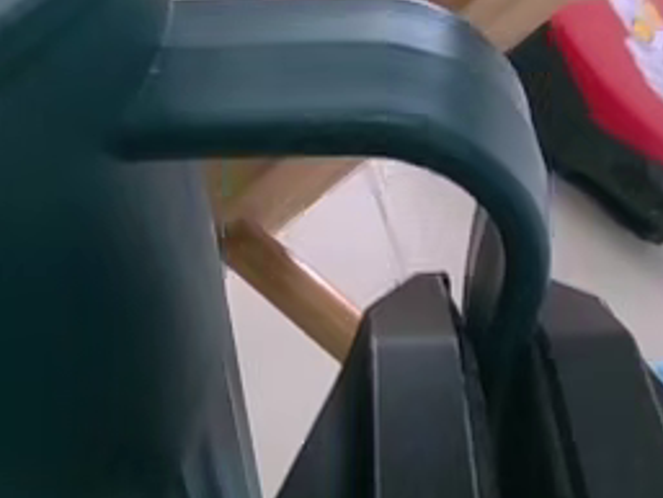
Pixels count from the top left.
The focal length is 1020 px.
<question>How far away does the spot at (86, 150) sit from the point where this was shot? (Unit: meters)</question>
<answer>0.066 m.</answer>
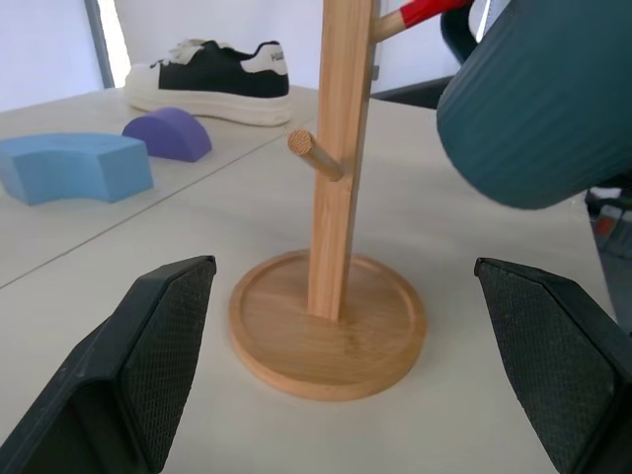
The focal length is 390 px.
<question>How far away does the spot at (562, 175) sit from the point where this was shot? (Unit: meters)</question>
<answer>0.135 m.</answer>
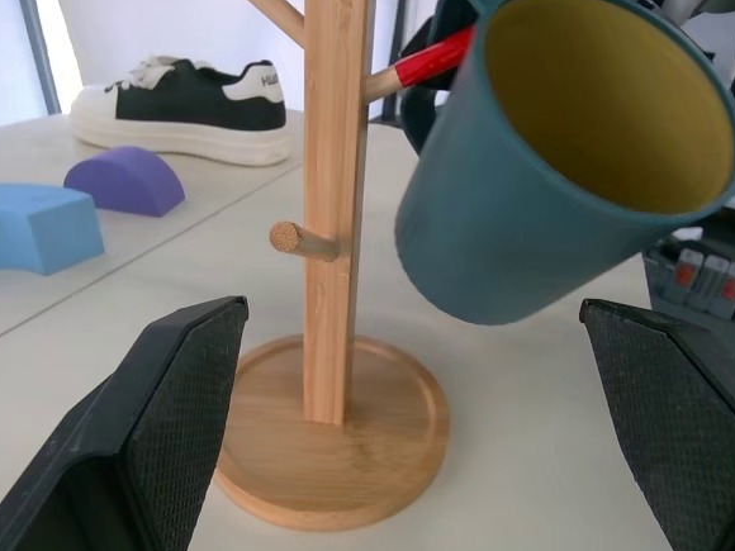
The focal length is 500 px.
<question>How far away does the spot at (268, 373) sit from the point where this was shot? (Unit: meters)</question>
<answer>0.274 m.</answer>
